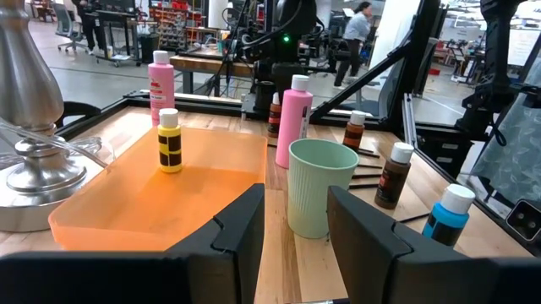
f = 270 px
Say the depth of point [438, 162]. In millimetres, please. 919 mm.
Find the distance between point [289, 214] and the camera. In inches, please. 15.0 in.
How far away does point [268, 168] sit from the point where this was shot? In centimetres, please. 55.1 cm.
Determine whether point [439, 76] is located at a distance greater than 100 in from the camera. Yes.
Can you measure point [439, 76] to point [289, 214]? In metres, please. 5.099 m.
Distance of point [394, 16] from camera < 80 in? No.
